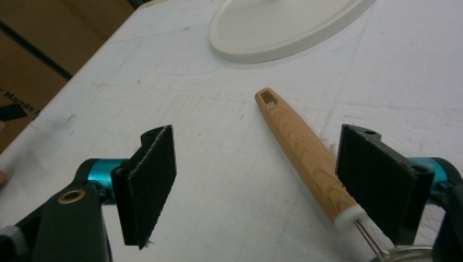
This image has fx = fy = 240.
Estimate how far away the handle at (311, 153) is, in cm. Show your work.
Physical size ≈ 2.2 cm
Edge pixels: (293, 166), (323, 146)
Apparent size = √((323 − 293)² + (166 − 146)²) = 36 px
Distance = focal length × physical size / apparent size = 240 × 2.2 / 36 = 14.7 cm
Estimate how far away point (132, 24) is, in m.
0.598
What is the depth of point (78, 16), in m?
1.640
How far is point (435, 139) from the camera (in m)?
0.130
